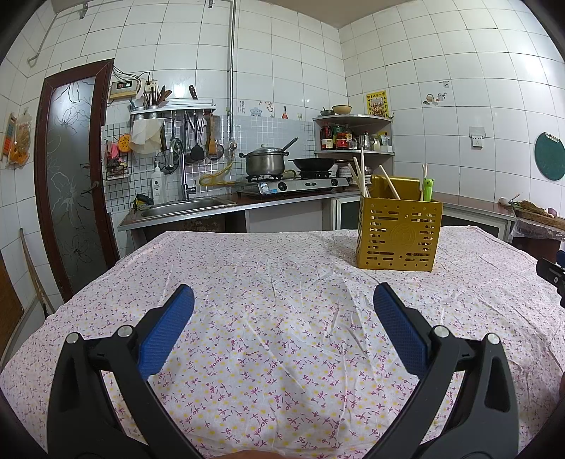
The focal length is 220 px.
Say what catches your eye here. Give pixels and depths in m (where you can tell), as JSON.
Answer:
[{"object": "steel pot", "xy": [265, 162], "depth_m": 1.259}, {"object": "mustard-yellow slotted utensil holder", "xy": [399, 235], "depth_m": 0.344}, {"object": "wok", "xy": [313, 164], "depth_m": 1.471}, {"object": "sink", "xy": [184, 207]}, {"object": "glass door", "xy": [71, 177]}, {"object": "green frog-topped utensil", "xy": [427, 187], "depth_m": 0.364}]

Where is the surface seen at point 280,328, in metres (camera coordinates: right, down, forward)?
(-0.002, 0.121, 0.236)

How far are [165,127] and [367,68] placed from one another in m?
2.015

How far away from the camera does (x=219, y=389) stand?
148mm

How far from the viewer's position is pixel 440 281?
0.295 m

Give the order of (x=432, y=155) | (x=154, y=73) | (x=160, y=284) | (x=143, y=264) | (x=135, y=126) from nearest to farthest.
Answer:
(x=160, y=284) → (x=143, y=264) → (x=135, y=126) → (x=154, y=73) → (x=432, y=155)

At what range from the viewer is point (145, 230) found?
0.836 meters

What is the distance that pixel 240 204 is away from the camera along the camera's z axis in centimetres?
107.0

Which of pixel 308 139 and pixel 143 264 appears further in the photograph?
pixel 308 139

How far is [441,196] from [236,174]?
1540 mm

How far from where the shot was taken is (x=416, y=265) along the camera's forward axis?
348mm

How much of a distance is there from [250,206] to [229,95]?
0.980 meters

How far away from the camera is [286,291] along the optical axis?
31.7 cm

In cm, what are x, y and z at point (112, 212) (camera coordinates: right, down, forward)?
(-112.9, -8.7, 112.7)

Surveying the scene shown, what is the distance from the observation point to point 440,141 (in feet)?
4.417

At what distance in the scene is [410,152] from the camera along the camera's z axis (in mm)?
1625

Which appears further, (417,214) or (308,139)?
(308,139)

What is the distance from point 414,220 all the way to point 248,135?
58.43 inches
